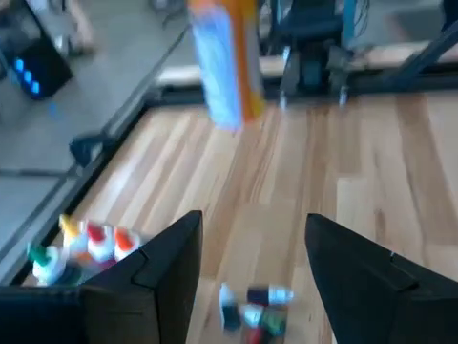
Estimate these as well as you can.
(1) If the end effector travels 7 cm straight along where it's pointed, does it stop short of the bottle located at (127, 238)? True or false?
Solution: true
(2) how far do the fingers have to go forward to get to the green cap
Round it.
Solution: 16 cm
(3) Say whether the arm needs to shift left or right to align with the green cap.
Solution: left
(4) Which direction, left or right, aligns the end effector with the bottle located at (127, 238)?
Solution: left
